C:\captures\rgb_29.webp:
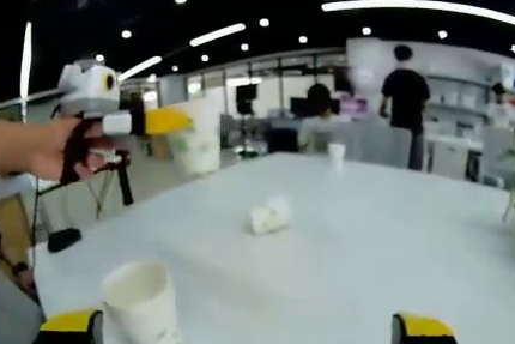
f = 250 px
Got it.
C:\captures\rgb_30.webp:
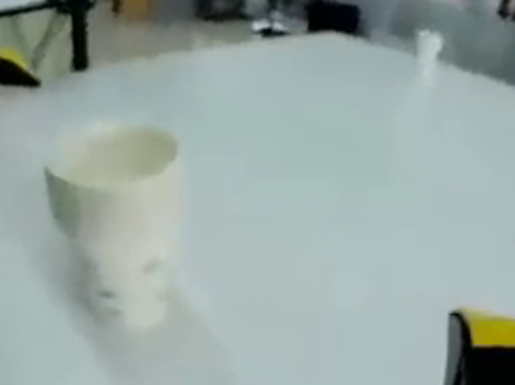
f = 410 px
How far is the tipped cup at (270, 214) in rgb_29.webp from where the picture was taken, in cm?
It's roughly 49.5 centimetres from the lens.

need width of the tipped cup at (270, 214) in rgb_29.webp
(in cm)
Looks like 8.7 centimetres.

